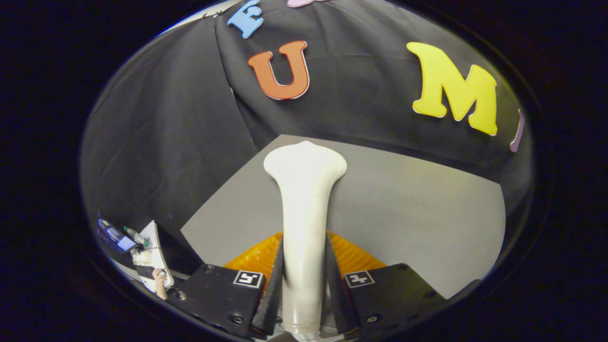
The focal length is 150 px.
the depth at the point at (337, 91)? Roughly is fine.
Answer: about 437 mm
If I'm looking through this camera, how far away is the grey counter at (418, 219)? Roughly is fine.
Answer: about 150 mm
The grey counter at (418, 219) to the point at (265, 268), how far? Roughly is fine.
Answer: about 183 mm
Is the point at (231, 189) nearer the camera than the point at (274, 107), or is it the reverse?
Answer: the point at (231, 189)
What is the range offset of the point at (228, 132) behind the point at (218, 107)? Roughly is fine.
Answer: about 113 mm
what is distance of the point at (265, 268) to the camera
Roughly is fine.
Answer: about 80 mm
